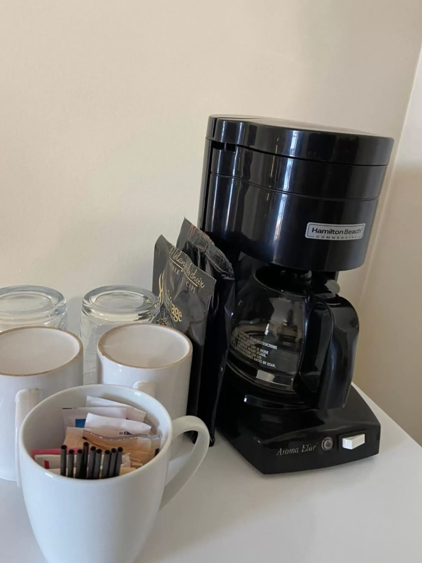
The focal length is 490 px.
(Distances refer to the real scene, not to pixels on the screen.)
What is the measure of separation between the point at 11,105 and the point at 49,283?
249 millimetres

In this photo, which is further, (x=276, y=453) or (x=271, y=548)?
(x=276, y=453)

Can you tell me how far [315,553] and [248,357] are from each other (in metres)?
0.25

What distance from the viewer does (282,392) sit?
24.7 inches

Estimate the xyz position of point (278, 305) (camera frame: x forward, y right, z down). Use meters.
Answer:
(0.65, 0.09, 0.03)

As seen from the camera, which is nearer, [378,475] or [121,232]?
[378,475]

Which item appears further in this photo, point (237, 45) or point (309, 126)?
point (237, 45)

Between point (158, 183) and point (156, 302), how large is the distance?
0.60 feet

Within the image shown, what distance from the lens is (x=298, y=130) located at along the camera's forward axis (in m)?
0.50

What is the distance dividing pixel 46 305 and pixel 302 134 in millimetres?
396

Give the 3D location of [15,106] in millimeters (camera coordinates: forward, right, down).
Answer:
(627, -252, -225)

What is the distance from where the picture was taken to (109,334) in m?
0.56

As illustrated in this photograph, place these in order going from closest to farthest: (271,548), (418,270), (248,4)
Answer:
(271,548)
(248,4)
(418,270)

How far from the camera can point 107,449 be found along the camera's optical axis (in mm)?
409

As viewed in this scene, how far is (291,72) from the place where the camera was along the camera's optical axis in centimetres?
76

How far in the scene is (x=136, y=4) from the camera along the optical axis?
642 mm

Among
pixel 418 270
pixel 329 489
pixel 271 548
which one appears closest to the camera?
pixel 271 548

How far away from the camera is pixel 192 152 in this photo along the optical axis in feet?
2.43

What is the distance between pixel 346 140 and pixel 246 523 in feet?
1.33

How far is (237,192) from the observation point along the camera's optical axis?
1.89 feet

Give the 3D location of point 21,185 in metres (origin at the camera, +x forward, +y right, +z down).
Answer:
(0.66, -0.26, -0.13)

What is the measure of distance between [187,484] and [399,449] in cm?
29

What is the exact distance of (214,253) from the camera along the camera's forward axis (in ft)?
1.91
